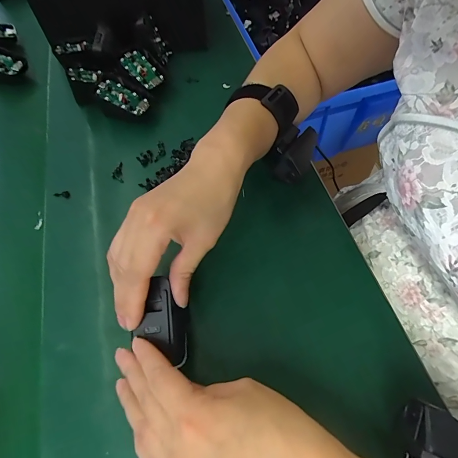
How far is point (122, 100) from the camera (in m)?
0.40
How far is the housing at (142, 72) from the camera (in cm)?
43.5
